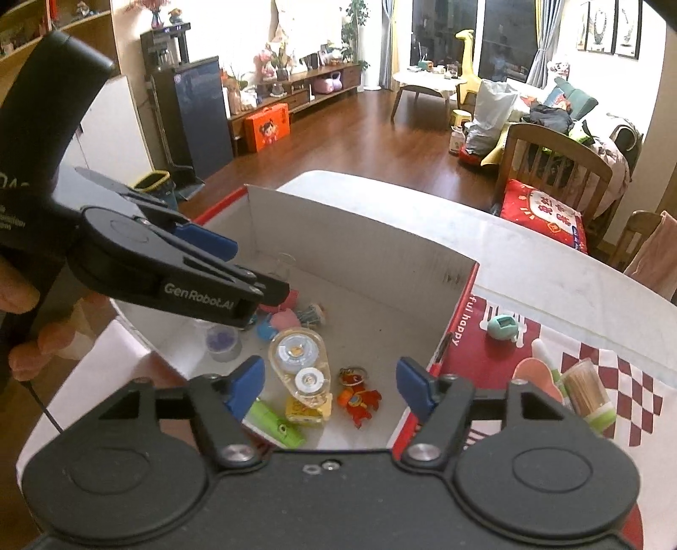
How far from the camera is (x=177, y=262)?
0.375ft

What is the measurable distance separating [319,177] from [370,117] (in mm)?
2914

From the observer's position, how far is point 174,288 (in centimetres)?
11.3

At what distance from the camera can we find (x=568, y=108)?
6.007 ft

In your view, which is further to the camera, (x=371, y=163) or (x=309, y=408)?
(x=371, y=163)

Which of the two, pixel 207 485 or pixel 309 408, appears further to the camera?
pixel 309 408

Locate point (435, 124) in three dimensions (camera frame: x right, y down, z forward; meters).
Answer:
(1.095, -1.760, 2.902)

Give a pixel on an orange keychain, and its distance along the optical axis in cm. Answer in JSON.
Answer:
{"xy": [358, 398], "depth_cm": 27.6}

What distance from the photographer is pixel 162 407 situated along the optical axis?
0.261ft

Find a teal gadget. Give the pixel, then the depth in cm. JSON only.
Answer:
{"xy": [501, 323], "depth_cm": 32.8}

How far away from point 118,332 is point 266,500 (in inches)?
15.44

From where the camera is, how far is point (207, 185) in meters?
2.055

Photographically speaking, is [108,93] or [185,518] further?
[108,93]

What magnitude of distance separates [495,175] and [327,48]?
257.8 cm

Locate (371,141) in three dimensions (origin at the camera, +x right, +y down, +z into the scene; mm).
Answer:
(341, -1297, 2531)

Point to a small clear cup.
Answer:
(222, 341)

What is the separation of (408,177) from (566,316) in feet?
6.384

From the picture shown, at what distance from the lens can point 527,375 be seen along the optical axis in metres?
0.279

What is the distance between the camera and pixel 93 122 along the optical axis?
1.168 metres

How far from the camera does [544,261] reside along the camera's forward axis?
0.416 meters

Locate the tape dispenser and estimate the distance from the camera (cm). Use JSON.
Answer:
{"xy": [300, 364], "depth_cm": 26.6}
